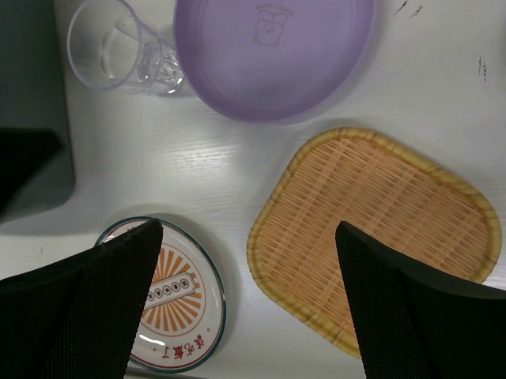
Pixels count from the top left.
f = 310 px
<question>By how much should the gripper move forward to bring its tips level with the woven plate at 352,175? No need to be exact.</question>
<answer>Approximately 12 cm</answer>
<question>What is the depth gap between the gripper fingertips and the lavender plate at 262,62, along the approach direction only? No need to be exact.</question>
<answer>Approximately 22 cm</answer>
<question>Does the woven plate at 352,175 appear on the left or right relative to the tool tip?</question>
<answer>Right</answer>
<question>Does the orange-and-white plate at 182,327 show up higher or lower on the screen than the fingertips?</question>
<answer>Lower</answer>
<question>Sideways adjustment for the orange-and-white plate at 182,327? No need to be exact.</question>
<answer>Left by 9 cm</answer>
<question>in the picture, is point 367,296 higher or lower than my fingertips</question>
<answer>Lower</answer>
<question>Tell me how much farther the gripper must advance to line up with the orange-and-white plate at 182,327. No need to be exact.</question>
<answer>Approximately 3 cm</answer>
